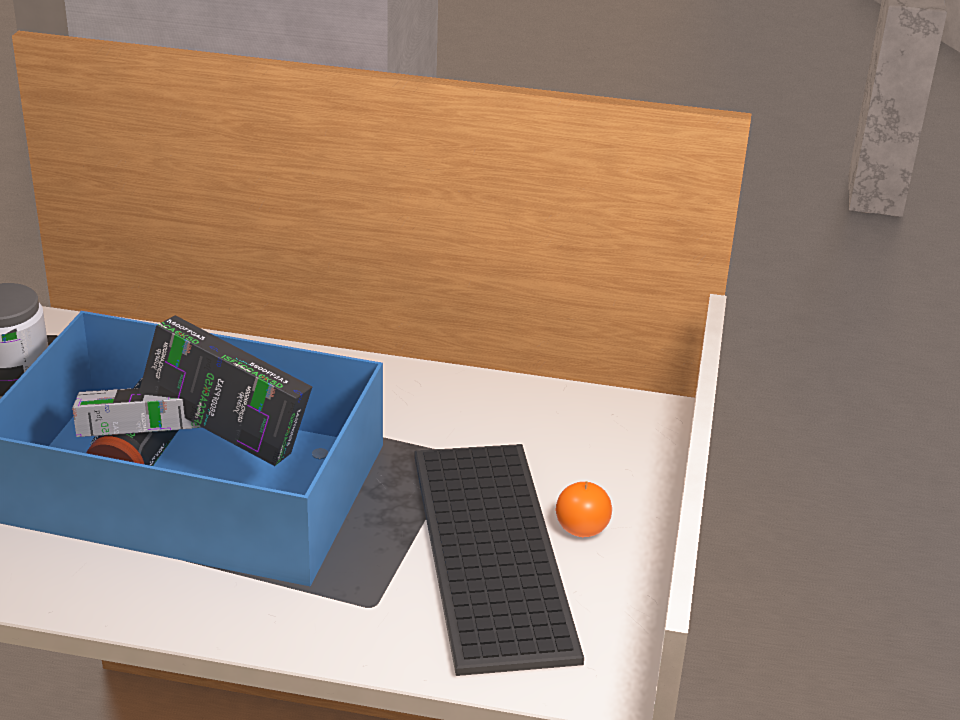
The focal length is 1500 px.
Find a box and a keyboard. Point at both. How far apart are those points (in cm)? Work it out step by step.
Box: at (226, 389), depth ≈ 163.5 cm
Keyboard: at (495, 562), depth ≈ 160.6 cm
Offset across the image ≈ 34.7 cm
Depth offset = 163.5 - 160.6 = 2.9 cm
Total distance = √(offset across the image² + depth offset²) = √(34.7² + 2.9²) = 34.8 cm
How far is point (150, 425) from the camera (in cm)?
166.8
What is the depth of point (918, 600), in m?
2.88
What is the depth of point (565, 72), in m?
4.98
